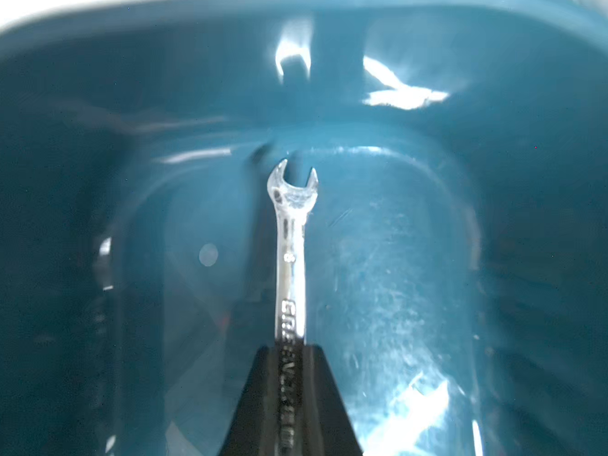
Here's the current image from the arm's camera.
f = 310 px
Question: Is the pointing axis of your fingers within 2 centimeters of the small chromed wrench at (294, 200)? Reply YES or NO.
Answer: NO

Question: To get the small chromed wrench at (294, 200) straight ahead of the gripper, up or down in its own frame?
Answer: up

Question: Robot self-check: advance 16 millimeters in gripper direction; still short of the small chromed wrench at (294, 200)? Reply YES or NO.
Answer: YES

